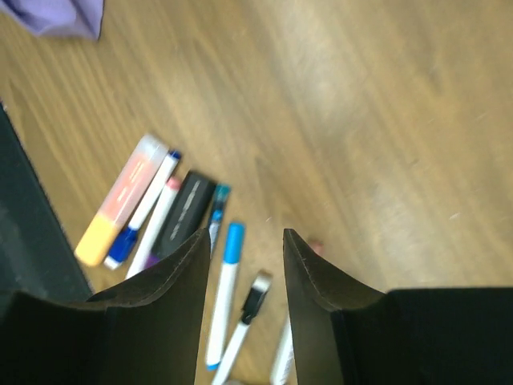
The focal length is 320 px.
the pink-capped marker at [164, 204] forward distance from tips along the tool axis:
7.1 centimeters
the blue-and-white pen at [236, 228] approach depth from fingertips:
5.1 centimeters
required lateral move for the blue-and-white pen at [236, 228]:
left
